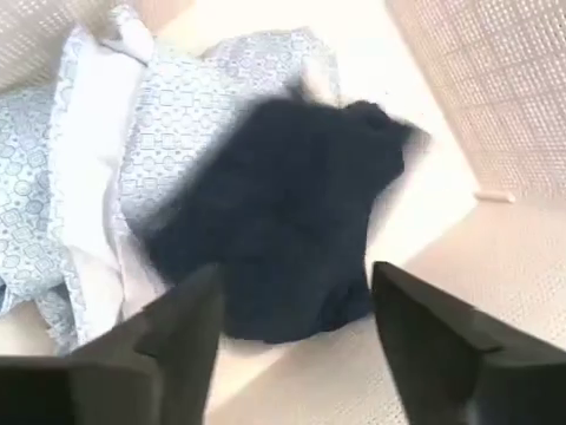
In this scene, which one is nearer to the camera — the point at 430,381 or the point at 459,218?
the point at 430,381

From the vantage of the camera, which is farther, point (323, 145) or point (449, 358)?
point (323, 145)

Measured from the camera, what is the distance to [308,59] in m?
0.251

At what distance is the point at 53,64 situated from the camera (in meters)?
0.206

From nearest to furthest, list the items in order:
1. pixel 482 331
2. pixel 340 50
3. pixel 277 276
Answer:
pixel 482 331
pixel 277 276
pixel 340 50

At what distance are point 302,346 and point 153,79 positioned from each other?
0.773 ft

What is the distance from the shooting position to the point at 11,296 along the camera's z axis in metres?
0.200

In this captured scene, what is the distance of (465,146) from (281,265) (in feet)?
0.685

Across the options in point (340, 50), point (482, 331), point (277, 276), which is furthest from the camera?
point (340, 50)

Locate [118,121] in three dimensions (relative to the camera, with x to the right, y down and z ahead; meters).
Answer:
(-0.081, -0.045, 0.183)

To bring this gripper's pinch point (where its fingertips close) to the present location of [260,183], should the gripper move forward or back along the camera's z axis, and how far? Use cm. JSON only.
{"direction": "forward", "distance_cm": 11.0}

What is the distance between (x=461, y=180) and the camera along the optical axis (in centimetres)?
34.4

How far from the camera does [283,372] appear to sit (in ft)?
1.001

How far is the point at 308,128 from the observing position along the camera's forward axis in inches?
8.86

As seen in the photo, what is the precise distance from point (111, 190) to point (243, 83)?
98 mm

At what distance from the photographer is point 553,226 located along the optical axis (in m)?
0.276

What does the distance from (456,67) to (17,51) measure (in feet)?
0.931

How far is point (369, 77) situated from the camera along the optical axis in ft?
1.009

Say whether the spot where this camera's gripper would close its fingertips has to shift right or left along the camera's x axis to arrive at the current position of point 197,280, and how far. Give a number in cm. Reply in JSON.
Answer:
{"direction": "left", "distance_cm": 2.4}

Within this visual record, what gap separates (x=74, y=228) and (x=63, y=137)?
4.3cm

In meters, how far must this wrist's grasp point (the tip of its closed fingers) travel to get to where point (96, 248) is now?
0.125

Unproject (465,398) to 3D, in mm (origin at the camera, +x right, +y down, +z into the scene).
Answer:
(31, 32, 67)

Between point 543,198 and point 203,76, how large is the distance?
0.864ft

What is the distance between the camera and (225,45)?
9.70 inches

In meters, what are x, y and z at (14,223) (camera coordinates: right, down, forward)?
(-0.135, 0.006, 0.182)

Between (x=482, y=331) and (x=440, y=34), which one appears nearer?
(x=482, y=331)

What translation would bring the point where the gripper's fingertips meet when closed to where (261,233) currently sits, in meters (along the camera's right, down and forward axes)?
(-0.016, -0.007, 0.111)
